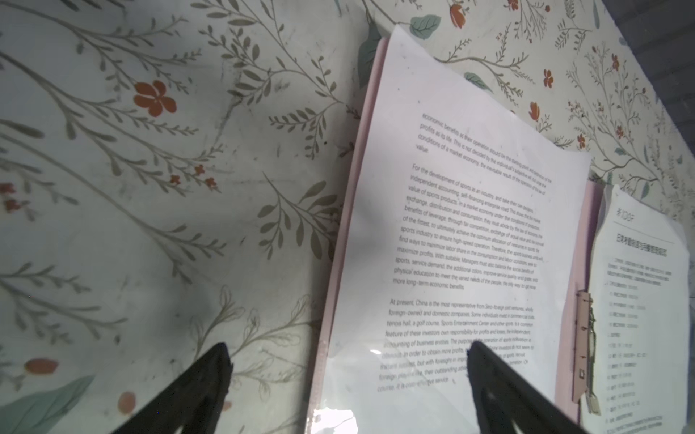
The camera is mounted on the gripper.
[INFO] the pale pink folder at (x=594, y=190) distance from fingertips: 0.31 meters
